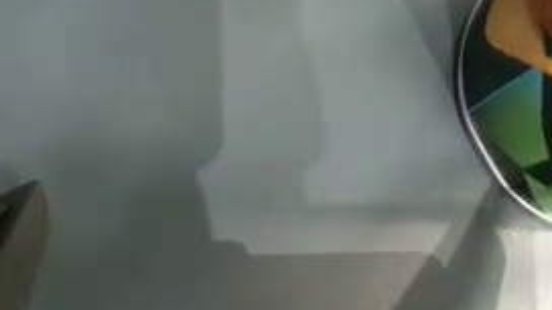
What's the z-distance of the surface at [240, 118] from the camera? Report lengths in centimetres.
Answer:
The camera is 15.0 centimetres from the surface at [240, 118].
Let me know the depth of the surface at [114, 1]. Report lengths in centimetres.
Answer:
About 15.2 centimetres.
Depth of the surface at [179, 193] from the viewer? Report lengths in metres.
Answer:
Maybe 0.144 metres.
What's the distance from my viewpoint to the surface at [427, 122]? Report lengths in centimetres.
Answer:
It's roughly 15.7 centimetres from the lens.
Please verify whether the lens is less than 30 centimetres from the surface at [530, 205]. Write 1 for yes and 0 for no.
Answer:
1
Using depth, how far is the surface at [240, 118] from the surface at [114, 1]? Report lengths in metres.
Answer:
Roughly 0.038 metres in a straight line.
